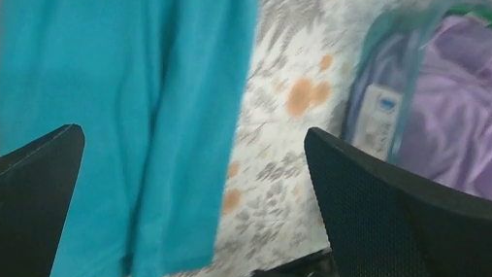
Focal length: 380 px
Q1. Going sideways, which direction moves the gripper away from the fabric seen at (457, 144): right or left? Answer in JSON.
A1. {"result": "left"}

Q2. Advancing 30 centimeters: do the gripper fingertips pass the fabric seen at (457, 144)? Answer in JSON.
A2. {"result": true}

